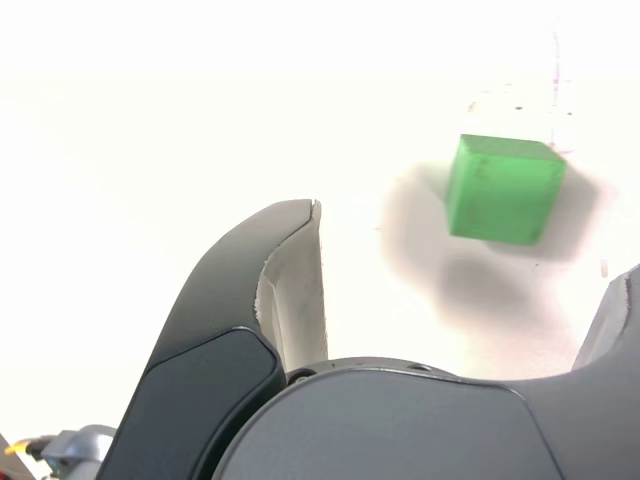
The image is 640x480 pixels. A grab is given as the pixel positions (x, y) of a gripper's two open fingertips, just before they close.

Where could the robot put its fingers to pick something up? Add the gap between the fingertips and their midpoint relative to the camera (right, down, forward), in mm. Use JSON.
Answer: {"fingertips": [[422, 185], [571, 171]], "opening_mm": 70, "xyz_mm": [89, -31, 196]}

